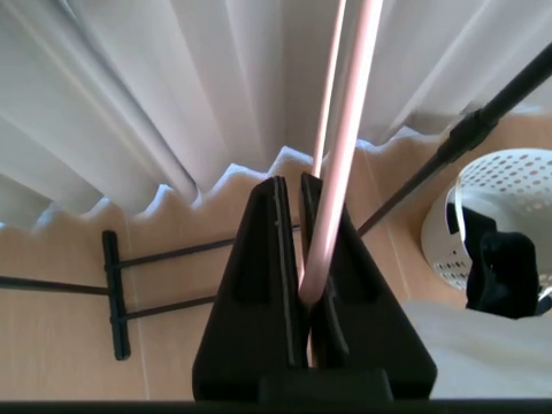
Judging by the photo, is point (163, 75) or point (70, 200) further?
point (70, 200)

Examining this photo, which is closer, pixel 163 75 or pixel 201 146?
pixel 163 75

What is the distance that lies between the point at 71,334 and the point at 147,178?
1.735ft

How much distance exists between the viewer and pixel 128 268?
3.799 feet

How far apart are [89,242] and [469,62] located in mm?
1171

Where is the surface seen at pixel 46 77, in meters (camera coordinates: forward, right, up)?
(0.610, -0.386, 0.218)

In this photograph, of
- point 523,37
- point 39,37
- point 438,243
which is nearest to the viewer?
point 39,37

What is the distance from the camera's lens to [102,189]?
966 millimetres

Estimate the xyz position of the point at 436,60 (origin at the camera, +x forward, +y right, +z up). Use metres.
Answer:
(0.791, 0.334, 0.307)

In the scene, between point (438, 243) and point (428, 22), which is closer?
point (428, 22)

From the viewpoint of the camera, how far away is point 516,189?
109.1 centimetres

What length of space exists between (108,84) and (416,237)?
0.950 meters

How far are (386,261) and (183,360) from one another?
672 millimetres

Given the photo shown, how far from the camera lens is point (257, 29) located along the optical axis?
1.915ft

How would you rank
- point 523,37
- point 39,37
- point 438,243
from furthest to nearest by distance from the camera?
point 438,243, point 523,37, point 39,37

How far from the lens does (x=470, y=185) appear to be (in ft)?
3.736

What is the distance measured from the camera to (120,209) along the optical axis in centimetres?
121.0

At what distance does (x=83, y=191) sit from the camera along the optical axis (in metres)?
1.075

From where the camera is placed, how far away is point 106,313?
44.28 inches

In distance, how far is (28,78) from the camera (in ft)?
1.935

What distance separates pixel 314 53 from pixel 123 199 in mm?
696

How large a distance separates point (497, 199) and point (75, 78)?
3.808ft

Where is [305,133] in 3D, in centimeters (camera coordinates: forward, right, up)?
(107.2, 8.2, 20.9)
